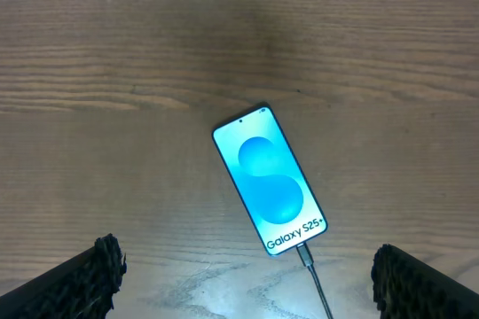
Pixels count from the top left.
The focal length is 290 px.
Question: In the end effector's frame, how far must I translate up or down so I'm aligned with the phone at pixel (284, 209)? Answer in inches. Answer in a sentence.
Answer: The gripper should go 4.7 in down.

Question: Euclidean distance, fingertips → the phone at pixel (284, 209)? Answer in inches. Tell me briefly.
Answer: roughly 9.1 in

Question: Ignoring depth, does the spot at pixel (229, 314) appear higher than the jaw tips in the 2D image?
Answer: No.

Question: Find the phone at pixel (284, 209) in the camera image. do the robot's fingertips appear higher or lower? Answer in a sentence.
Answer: The robot's fingertips are lower in the camera image.

